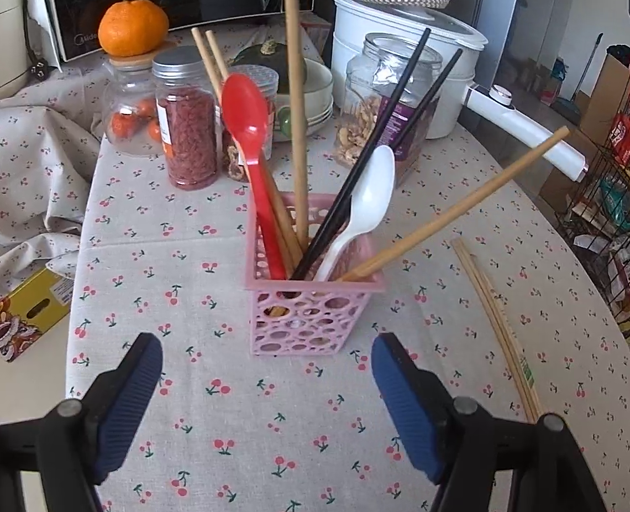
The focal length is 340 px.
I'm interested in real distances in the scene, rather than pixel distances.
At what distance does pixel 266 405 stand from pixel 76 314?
178 mm

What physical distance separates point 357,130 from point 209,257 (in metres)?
0.216

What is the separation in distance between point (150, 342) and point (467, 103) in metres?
0.492

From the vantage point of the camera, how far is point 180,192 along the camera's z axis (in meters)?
0.343

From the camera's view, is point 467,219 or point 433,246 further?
point 467,219

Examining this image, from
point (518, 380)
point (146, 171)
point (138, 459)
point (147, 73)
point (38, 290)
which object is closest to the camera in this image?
point (138, 459)

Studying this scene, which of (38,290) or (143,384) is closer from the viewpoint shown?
(143,384)

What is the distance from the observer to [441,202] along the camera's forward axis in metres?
0.399

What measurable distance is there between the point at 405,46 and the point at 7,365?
2.735 feet

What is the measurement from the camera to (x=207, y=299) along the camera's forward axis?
0.271m

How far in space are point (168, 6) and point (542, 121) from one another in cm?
232.4

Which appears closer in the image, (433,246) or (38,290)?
(433,246)

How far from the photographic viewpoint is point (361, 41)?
1.233ft

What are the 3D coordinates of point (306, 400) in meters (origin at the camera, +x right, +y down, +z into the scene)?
(-0.004, 0.105, 0.233)

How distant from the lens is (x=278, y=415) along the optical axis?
222mm

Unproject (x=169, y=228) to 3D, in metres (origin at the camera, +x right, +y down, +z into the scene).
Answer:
(-0.142, -0.027, 0.311)

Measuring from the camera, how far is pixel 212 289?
0.910 ft

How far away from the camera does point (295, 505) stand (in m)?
0.182

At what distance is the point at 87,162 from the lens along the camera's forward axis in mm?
428

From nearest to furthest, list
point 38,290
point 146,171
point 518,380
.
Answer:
1. point 518,380
2. point 146,171
3. point 38,290

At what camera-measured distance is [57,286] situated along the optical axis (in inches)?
18.91

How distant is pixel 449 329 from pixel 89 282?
1.073 feet

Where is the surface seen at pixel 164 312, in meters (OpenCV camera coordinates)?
(-0.122, 0.047, 0.256)
